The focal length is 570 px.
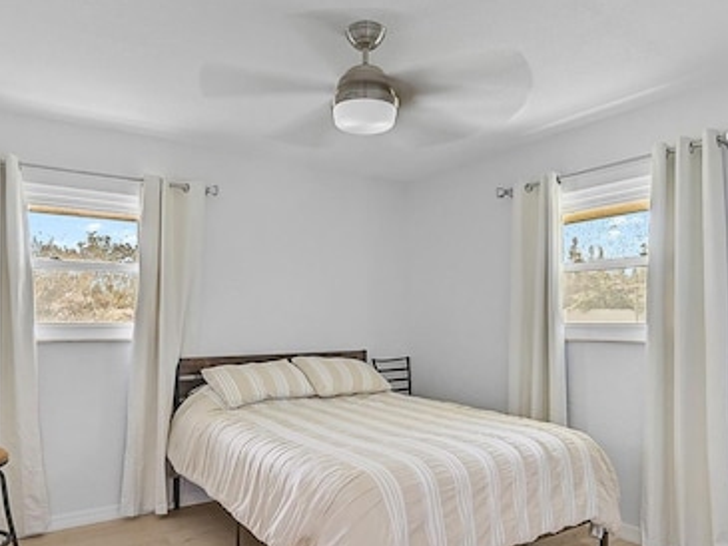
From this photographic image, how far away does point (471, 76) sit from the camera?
2.81m

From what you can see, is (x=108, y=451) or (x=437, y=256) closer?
(x=108, y=451)

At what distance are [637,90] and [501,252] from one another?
53.5 inches

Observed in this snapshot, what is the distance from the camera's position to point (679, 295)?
2.90 m

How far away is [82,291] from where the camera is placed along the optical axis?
3.49m

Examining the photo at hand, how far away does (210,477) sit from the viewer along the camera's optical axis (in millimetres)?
2893

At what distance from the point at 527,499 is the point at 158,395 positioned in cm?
230

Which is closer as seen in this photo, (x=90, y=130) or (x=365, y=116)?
(x=365, y=116)

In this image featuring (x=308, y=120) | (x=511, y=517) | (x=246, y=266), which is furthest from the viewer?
(x=246, y=266)

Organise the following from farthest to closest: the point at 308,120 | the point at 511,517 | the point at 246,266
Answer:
the point at 246,266 → the point at 308,120 → the point at 511,517

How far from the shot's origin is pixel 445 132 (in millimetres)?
3576

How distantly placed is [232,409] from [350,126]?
6.02ft

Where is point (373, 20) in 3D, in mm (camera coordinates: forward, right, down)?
(2303, 35, -975)

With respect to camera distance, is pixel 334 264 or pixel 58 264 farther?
pixel 334 264

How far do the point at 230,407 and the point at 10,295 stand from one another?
1371 millimetres

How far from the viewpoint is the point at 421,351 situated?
473 centimetres

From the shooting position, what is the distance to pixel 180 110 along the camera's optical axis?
330 centimetres

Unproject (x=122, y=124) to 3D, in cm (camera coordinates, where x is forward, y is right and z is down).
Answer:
(352, -148, -90)

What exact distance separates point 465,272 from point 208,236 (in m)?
1.92

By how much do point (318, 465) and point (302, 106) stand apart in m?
1.95

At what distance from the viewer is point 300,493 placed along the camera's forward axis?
2.14m

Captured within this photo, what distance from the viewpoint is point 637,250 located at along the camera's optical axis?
3.33 meters

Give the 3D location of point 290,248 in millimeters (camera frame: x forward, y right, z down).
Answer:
(4296, -563, -174)
